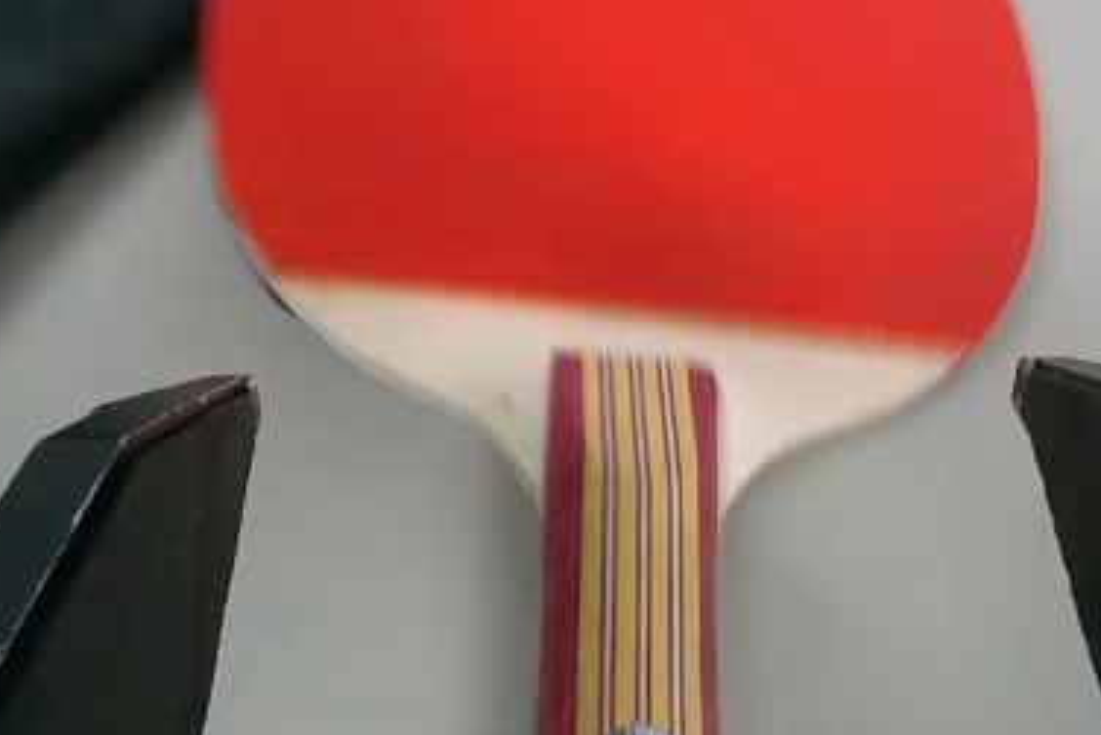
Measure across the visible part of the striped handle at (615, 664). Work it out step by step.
Actual span ≈ 2.4 cm
Edges: (541, 667), (717, 661)
Apparent span = √((717 − 541)² + (667 − 661)²) = 176 px
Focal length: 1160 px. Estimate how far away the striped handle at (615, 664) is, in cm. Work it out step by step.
Distance = focal length × actual span ÷ apparent span = 1160 × 2.4 ÷ 176 = 15.8 cm
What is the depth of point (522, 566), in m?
0.17
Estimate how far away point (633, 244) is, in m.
0.19
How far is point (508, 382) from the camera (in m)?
0.18
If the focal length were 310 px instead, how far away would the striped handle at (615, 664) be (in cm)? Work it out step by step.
Distance = focal length × actual span ÷ apparent span = 310 × 2.4 ÷ 176 = 4.2 cm
